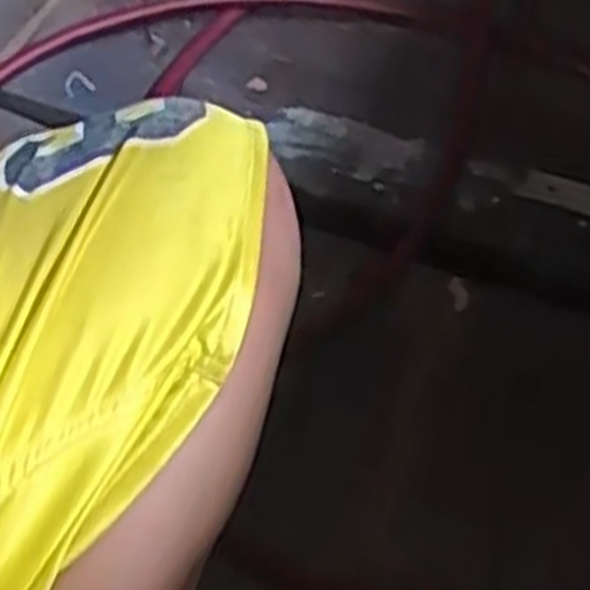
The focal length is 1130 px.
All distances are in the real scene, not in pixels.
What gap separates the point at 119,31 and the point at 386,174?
244 mm

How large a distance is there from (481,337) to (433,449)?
0.251 feet

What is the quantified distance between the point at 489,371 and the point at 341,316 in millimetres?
99

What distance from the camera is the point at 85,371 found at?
1.545 feet

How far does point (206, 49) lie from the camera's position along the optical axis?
854 millimetres

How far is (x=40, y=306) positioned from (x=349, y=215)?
321 millimetres

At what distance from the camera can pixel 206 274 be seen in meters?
0.50

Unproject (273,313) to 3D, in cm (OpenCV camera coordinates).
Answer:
(-1.0, 0.9, 55.3)

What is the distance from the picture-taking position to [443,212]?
0.76 meters

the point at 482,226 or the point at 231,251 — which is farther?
the point at 482,226

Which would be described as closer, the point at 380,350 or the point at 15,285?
the point at 15,285

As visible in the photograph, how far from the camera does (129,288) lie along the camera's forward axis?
479mm

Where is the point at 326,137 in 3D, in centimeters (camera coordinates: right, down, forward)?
(2.3, -11.2, 79.9)

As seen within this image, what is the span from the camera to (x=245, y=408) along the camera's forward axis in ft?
1.76

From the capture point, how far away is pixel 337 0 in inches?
34.48

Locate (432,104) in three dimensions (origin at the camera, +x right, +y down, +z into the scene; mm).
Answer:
(101, -141, 834)

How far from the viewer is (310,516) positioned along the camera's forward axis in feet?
2.35

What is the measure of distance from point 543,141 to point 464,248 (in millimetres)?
323

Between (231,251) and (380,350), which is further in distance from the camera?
(380,350)

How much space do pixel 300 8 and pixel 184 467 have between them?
19.07 inches

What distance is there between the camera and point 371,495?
71.3 cm
